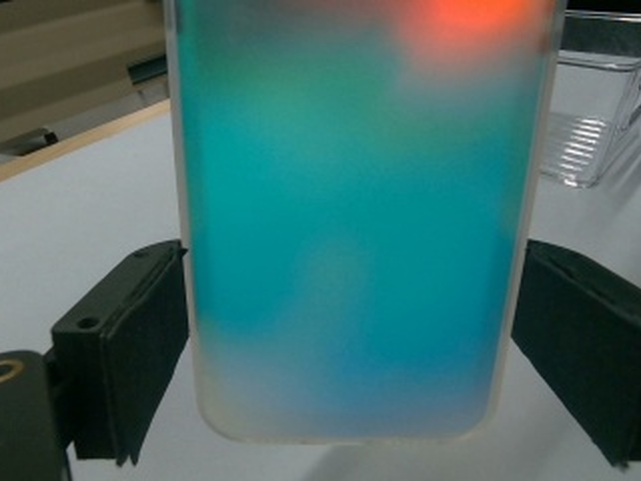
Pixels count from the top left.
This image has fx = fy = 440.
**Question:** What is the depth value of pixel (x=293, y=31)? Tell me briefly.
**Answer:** Pixel (x=293, y=31) has a depth from the camera of 6.9 cm.

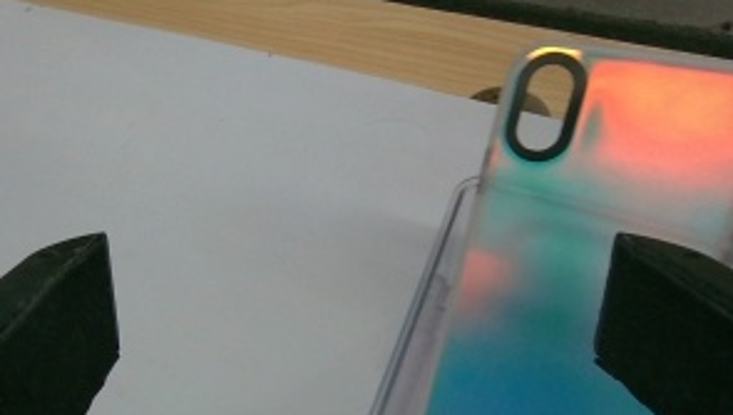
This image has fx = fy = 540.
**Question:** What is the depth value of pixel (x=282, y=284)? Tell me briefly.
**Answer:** Pixel (x=282, y=284) has a depth from the camera of 24.8 cm.

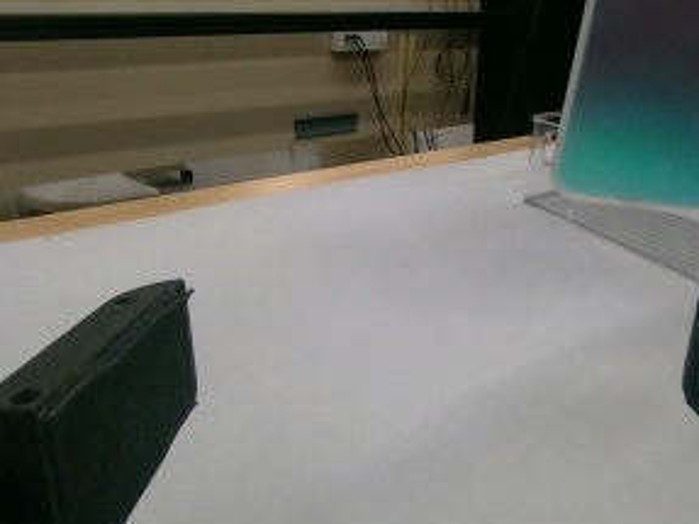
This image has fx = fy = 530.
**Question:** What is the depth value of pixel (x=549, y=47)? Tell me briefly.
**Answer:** Pixel (x=549, y=47) has a depth from the camera of 127.4 cm.

